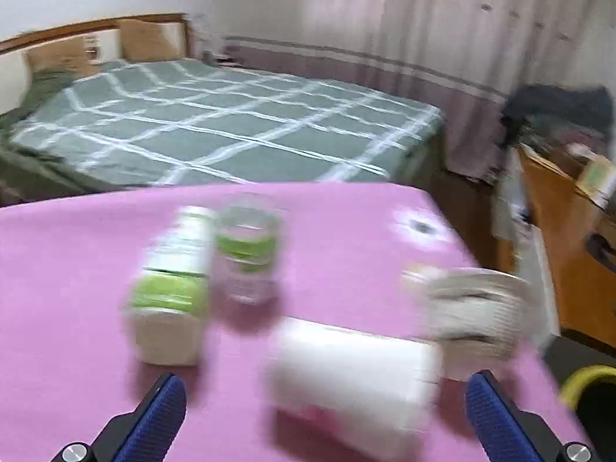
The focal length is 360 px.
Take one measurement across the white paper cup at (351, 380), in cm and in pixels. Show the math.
True span ~ 5.9 cm
Opposite edges: (340, 441), (360, 332)
Span in the image = sqrt((360 - 340)**2 + (441 - 332)**2) = 111 px
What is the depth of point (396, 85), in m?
2.516
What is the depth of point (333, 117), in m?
1.352
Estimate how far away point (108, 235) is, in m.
0.302
